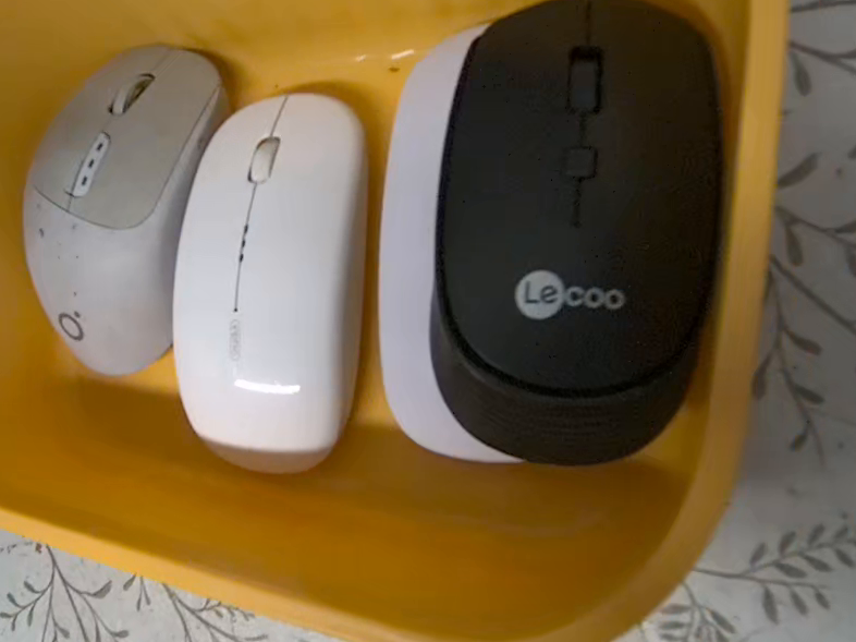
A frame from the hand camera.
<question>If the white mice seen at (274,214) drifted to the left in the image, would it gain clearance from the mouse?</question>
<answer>no</answer>
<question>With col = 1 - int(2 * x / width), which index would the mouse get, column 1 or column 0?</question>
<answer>column 1</answer>
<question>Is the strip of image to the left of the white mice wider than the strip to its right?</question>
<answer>no</answer>
